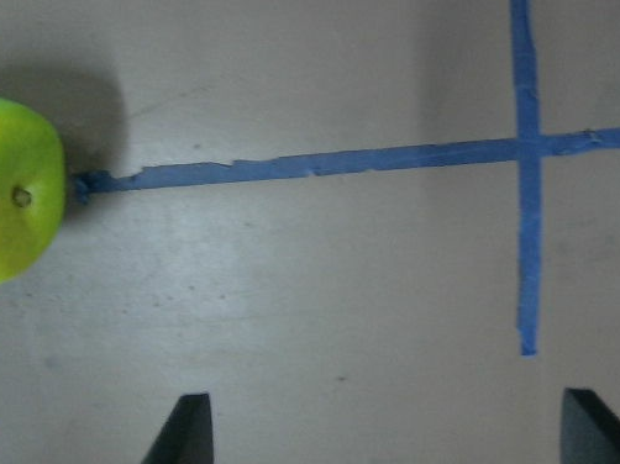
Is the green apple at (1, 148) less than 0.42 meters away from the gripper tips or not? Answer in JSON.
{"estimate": true}
